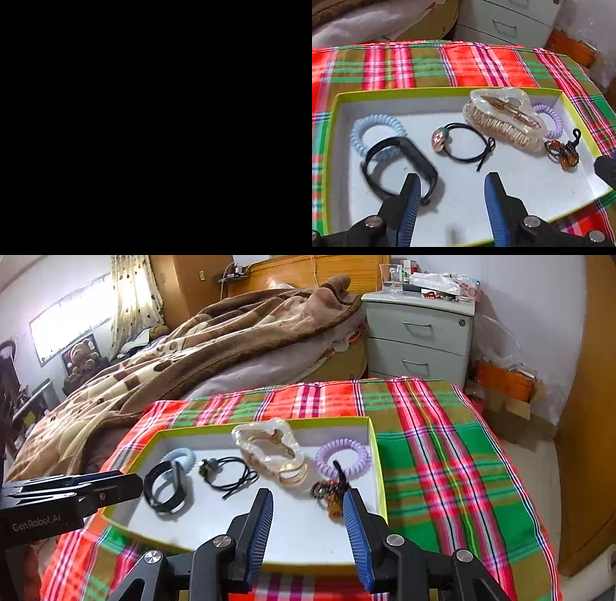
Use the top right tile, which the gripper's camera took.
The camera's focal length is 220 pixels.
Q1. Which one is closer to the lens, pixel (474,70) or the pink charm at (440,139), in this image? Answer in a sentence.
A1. Comparing pixel (474,70) with the pink charm at (440,139), the nearer to the camera is the pink charm at (440,139).

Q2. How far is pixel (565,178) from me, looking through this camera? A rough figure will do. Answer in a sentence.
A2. Pixel (565,178) lies at roughly 232 mm from the camera.

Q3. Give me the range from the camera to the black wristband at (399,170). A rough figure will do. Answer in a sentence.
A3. The distance from the camera to the black wristband at (399,170) is 192 mm.

